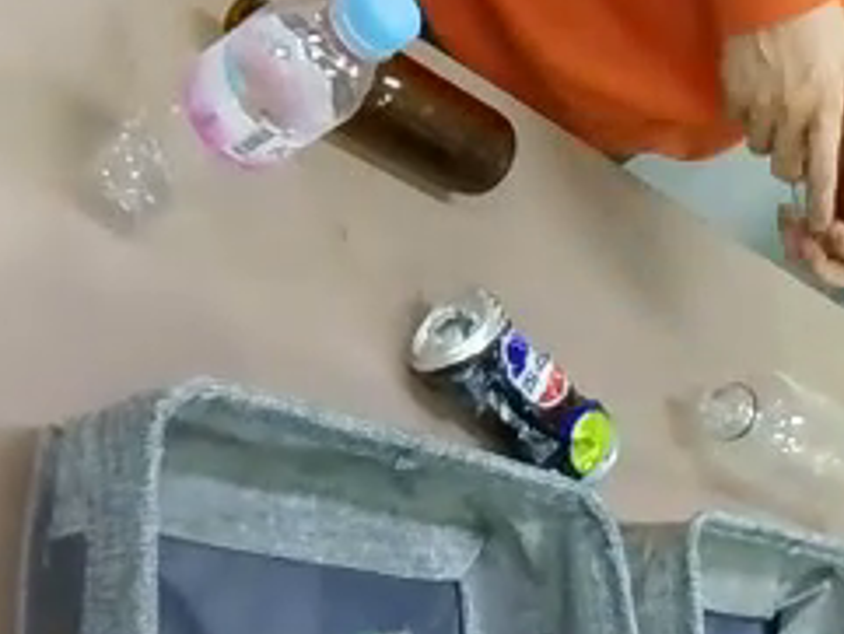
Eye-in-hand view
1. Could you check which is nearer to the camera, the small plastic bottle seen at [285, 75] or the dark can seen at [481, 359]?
The small plastic bottle is closer to the camera.
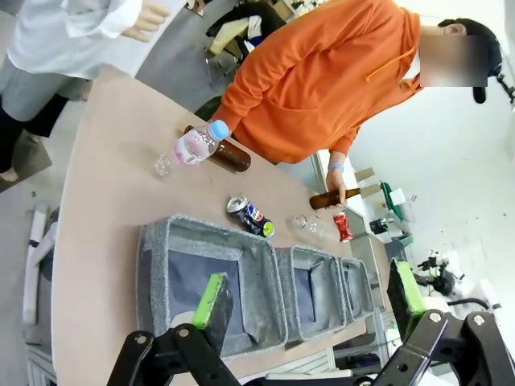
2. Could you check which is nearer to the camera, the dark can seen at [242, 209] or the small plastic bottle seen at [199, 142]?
The small plastic bottle is closer to the camera.
